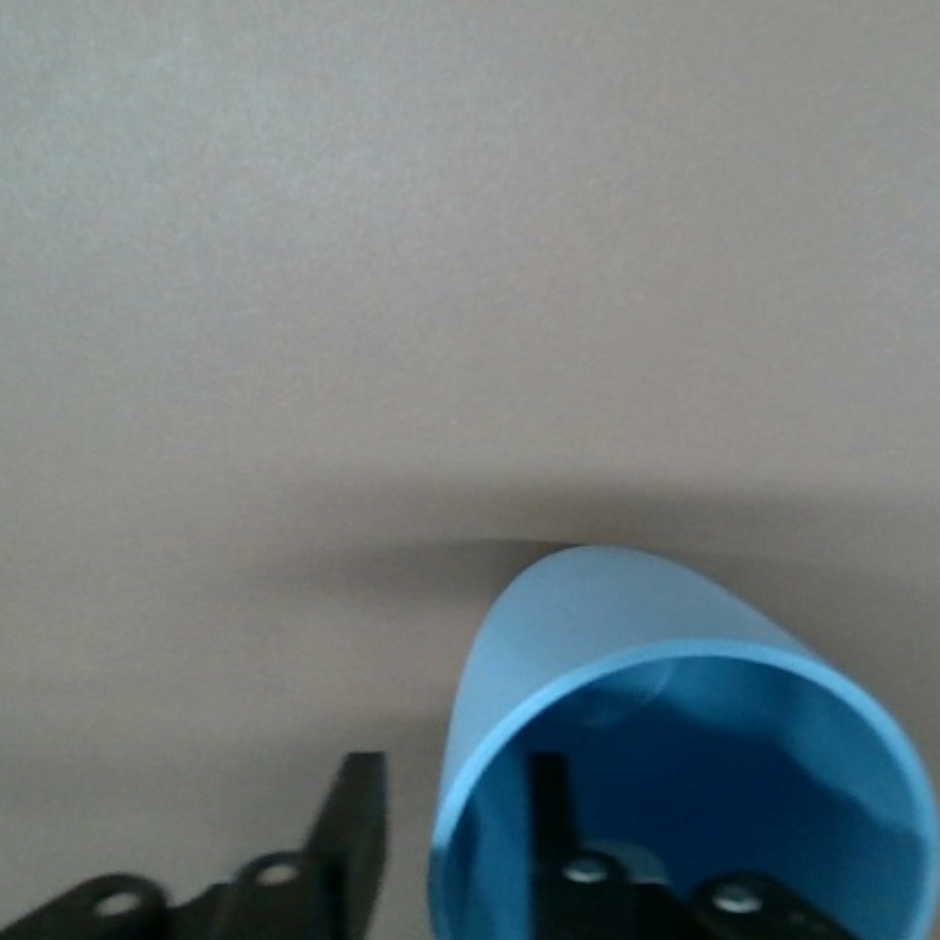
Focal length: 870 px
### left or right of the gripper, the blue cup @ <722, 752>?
right

